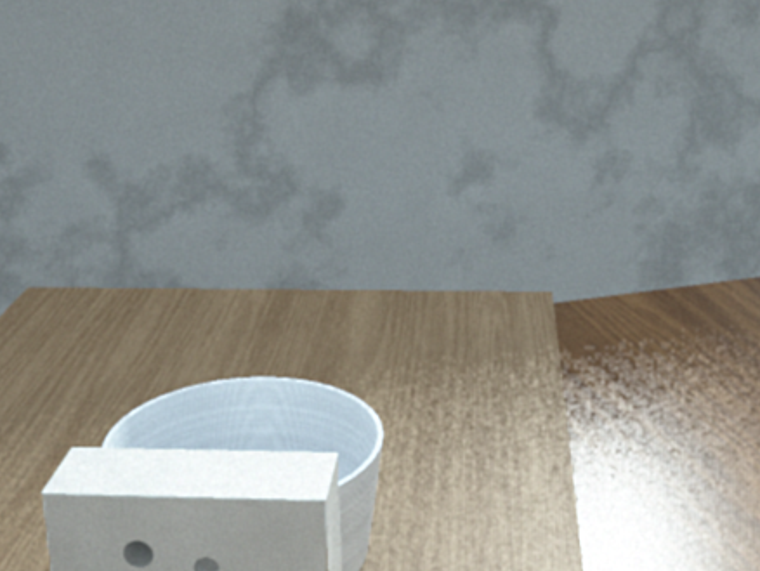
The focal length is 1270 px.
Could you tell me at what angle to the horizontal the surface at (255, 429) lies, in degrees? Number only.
82

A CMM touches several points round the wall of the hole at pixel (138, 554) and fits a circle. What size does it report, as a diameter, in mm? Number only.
9

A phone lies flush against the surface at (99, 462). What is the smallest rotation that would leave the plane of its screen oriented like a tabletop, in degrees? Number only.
0

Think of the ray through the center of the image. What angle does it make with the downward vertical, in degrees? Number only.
69

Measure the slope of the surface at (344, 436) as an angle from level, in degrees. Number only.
82

